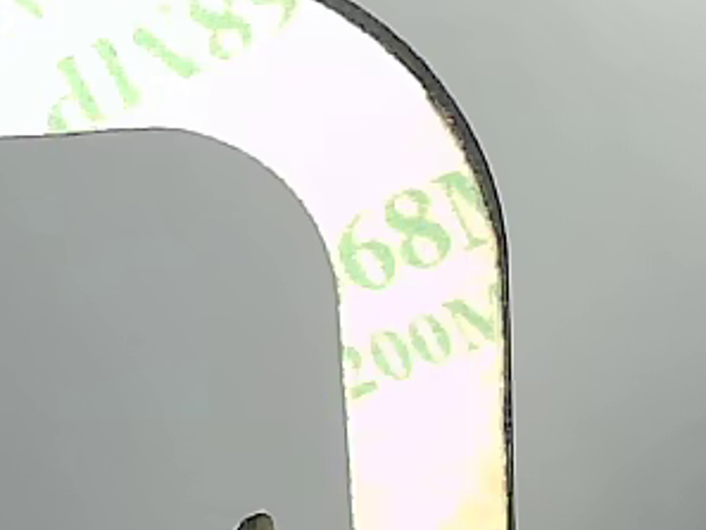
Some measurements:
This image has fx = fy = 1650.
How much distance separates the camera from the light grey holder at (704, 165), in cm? 20.5
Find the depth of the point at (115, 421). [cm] 25.5
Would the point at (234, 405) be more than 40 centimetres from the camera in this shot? Nope
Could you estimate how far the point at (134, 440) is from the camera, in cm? 25.3
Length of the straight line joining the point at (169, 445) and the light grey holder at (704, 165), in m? 0.095
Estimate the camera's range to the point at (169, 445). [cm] 25.0
